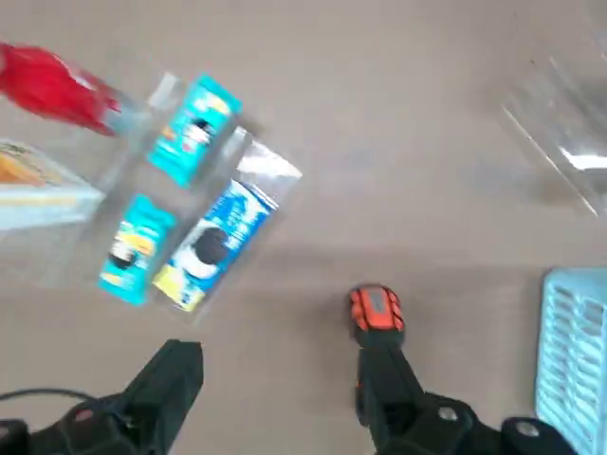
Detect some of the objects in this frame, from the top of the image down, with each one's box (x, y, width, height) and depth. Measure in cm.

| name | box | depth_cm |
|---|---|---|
| red plastic bottle | [0, 43, 133, 93] | 26.5 |
| clear plastic container | [0, 46, 185, 237] | 56.6 |
| clear plastic container | [504, 59, 103, 157] | 54.2 |
| blue cookie package | [148, 76, 94, 111] | 42.2 |
| white food box | [0, 138, 103, 93] | 31.3 |
| blue cookie package | [154, 179, 120, 134] | 47.6 |
| blue cookie package | [99, 194, 76, 112] | 43.3 |
| light blue plastic basket | [536, 268, 71, 187] | 49.5 |

